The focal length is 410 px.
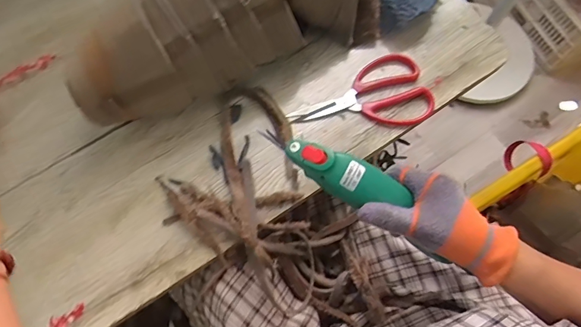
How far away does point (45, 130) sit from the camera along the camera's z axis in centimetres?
53.9

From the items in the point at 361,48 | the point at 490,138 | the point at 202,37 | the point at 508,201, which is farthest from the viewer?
the point at 490,138

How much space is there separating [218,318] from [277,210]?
0.466ft

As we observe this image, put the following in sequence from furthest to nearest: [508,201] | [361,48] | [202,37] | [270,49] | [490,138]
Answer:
[490,138]
[508,201]
[361,48]
[270,49]
[202,37]

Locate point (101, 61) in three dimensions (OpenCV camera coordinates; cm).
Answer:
(-19.8, -10.7, 43.1)

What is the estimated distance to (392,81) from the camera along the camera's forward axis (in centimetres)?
57.5

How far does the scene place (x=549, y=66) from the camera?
114.6cm

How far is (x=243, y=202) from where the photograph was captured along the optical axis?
0.482 m

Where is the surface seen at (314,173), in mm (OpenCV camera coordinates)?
(23, 10, 388)

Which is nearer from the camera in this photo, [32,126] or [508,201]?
[32,126]

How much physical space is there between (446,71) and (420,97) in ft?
0.212

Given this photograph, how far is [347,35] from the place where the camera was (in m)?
0.578

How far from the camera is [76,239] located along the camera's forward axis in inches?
19.29

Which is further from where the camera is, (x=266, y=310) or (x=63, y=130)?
(x=63, y=130)

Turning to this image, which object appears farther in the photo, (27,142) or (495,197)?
(495,197)

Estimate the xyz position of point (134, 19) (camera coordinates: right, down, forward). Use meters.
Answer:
(-0.162, -0.150, 0.427)

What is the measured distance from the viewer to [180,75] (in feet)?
1.520

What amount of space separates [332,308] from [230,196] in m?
0.187

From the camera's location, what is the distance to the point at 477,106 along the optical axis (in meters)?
1.133

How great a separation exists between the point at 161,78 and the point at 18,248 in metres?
0.261

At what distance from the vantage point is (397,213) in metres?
0.370

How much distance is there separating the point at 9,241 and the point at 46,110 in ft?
0.573

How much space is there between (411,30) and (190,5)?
1.043ft
